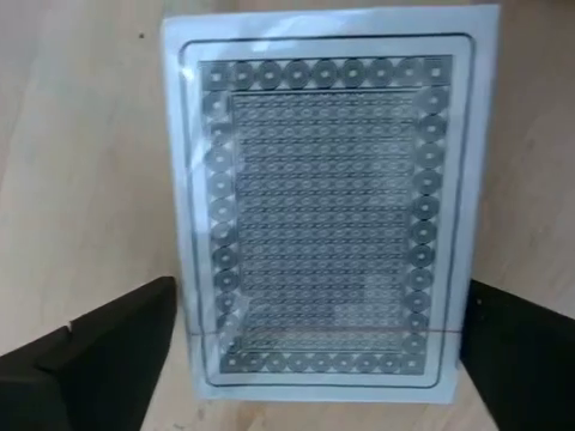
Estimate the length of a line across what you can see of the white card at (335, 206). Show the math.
True size ≈ 6.4 cm
Opposite edges: (176, 209), (476, 204)
Size in pixels = √((476 − 176)² + (209 − 204)²) = 300 px
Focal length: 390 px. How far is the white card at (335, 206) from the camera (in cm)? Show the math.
Depth = focal length × true size ÷ size in pixels = 390 × 6.4 ÷ 300 = 8.3 cm
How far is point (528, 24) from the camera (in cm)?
8.6
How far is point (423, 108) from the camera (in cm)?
7.6
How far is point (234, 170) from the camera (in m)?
0.081
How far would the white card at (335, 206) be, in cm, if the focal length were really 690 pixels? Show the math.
Depth = focal length × true size ÷ size in pixels = 690 × 6.4 ÷ 300 = 14.7 cm
